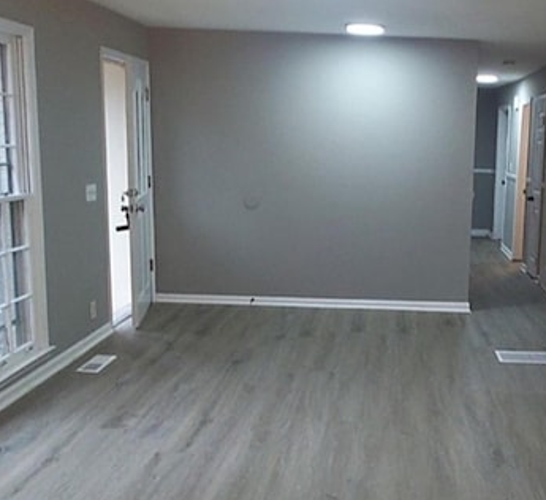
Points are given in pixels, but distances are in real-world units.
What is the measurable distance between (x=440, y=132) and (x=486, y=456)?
3.36 meters

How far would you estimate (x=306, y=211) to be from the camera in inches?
242

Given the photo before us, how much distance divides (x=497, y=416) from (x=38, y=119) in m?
3.15

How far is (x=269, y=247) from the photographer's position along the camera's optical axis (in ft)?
20.5

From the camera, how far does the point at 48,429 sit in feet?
12.0

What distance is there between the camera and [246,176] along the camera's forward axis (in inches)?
243

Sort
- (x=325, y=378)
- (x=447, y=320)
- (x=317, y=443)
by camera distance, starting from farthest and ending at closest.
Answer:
(x=447, y=320) > (x=325, y=378) > (x=317, y=443)

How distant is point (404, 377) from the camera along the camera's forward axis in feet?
14.4

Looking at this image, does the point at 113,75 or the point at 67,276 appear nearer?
the point at 67,276

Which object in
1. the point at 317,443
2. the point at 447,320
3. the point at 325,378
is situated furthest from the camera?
the point at 447,320

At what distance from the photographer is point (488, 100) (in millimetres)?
11015

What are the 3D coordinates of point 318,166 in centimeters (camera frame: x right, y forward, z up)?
(42, 610, 73)

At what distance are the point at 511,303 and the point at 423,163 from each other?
1.64 meters

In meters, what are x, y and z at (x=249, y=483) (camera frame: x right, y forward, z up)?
(-0.10, 3.04, -1.03)

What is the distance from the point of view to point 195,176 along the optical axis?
6.24m

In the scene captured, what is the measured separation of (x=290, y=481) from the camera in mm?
3050

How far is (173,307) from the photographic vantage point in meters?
6.22

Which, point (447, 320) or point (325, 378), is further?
point (447, 320)

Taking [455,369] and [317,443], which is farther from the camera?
[455,369]

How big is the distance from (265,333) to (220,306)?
0.92 metres

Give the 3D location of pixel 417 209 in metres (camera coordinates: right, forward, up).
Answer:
(1.28, 6.03, 0.36)

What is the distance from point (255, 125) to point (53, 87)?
2.10m

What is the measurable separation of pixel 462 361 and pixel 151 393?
211 centimetres
